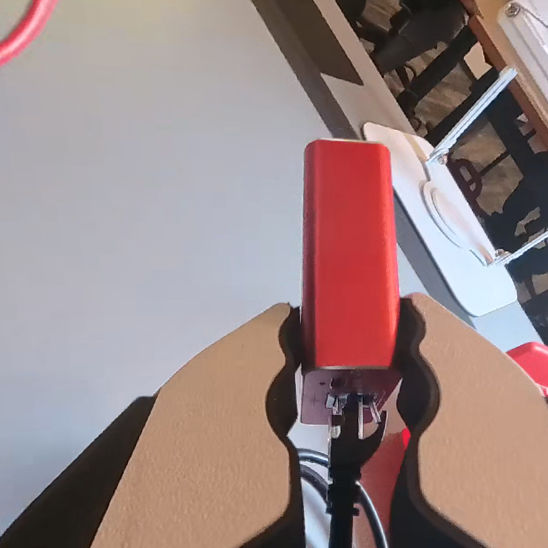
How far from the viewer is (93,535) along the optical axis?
69mm

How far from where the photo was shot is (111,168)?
28.3 centimetres

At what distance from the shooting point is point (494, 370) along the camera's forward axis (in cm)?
9.3

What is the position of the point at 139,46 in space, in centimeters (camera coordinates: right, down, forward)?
(-8.0, -13.8, 35.8)

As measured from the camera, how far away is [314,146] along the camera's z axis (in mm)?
136

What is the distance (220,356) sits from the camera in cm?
10.6

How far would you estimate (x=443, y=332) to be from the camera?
0.346ft

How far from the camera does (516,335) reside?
50.2 centimetres

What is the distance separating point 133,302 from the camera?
24.4 centimetres

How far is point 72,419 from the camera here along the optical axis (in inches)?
7.78
